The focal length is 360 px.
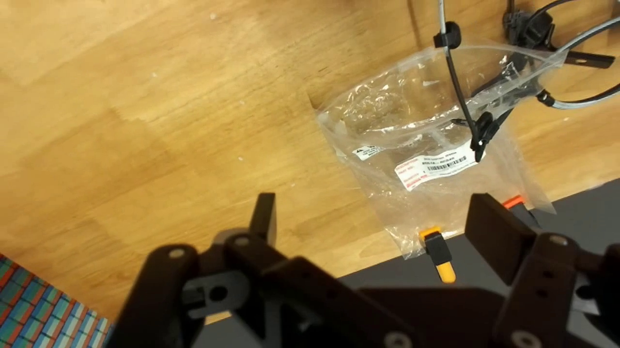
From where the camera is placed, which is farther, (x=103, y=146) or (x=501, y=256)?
(x=103, y=146)

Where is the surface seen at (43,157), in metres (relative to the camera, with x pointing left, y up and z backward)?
(0.309, 0.021, -0.410)

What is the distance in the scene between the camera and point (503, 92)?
37.7cm

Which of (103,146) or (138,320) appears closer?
(138,320)

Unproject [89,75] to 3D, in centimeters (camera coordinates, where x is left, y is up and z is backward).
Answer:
(22.4, 10.1, -35.9)

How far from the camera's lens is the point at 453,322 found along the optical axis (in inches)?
3.28

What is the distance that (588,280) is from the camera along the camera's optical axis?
0.370 ft

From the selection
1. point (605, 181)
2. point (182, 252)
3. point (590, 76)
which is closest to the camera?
point (182, 252)

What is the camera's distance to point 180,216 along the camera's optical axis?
1.581 feet

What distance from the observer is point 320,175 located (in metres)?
0.462

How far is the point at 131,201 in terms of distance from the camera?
460 mm

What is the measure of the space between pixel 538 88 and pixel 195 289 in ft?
1.340

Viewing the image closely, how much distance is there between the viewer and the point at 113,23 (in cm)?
33.3

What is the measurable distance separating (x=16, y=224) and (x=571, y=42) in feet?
2.260

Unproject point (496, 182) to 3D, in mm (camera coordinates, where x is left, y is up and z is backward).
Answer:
(-245, -10, -471)

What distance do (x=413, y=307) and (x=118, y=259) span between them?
1.763 ft

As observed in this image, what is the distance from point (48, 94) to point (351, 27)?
31.8cm

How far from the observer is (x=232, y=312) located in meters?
0.116

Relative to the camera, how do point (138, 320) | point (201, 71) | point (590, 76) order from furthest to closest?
point (590, 76)
point (201, 71)
point (138, 320)

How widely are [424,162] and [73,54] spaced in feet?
1.281

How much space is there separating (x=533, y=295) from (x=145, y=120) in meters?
0.400

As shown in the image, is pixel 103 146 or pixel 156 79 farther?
pixel 103 146

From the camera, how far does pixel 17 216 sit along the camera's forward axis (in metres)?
0.458
